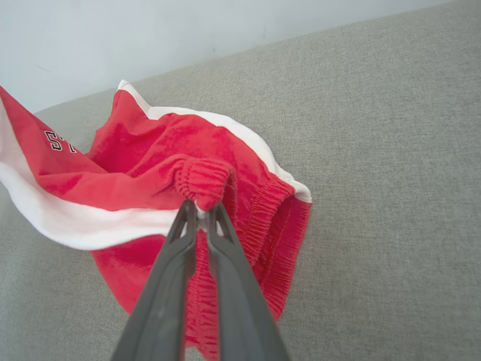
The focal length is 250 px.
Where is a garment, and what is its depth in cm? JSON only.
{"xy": [98, 198], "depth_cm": 14.4}
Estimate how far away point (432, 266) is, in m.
0.133
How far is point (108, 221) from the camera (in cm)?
13.3
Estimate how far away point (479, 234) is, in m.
0.130
